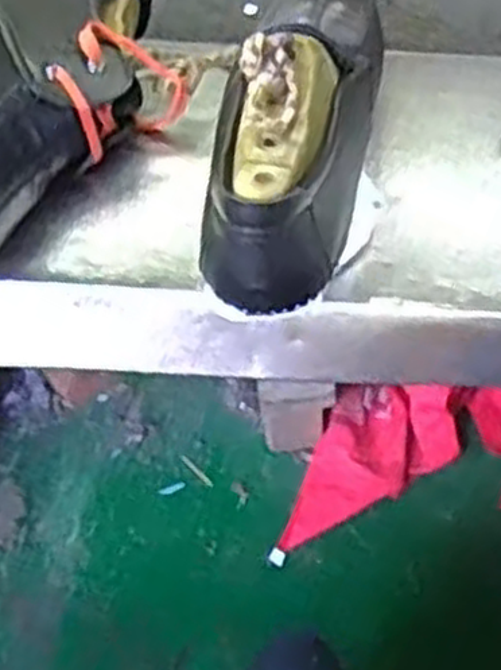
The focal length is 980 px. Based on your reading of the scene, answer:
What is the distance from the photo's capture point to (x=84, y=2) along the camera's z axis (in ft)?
1.94

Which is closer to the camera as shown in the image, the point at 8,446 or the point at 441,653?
the point at 441,653

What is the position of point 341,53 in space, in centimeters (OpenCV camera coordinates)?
(4.8, -14.6, 51.7)

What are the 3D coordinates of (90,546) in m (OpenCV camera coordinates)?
(-0.189, 0.252, 1.169)

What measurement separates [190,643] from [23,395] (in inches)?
15.83

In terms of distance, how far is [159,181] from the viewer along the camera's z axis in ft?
1.96

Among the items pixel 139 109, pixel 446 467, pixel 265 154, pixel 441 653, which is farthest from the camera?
pixel 446 467

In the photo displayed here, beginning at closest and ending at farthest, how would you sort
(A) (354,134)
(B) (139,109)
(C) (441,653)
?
(A) (354,134), (B) (139,109), (C) (441,653)

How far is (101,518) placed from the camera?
119.1 centimetres

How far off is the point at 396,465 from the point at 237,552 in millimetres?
216

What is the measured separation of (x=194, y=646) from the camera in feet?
3.58

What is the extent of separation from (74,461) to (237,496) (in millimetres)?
211

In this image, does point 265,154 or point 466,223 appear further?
point 466,223

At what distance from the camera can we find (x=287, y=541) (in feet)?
3.77

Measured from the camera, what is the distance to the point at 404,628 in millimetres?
1077

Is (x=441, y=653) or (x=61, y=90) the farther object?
(x=441, y=653)

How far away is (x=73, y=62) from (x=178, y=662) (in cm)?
73.1

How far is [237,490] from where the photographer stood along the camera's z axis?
120.3 centimetres

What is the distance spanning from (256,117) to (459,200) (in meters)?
0.15

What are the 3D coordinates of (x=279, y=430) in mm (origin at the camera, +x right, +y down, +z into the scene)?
(35, 115, 1174)

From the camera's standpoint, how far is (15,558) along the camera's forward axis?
1159 mm

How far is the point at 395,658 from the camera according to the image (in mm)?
1061

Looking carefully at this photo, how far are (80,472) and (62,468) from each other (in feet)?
0.08
